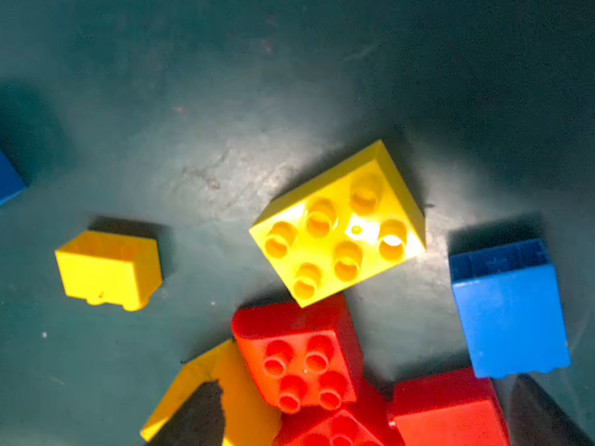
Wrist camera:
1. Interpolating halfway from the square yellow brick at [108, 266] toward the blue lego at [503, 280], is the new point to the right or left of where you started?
Right
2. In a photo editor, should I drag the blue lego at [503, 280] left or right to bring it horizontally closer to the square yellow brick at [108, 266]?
Left
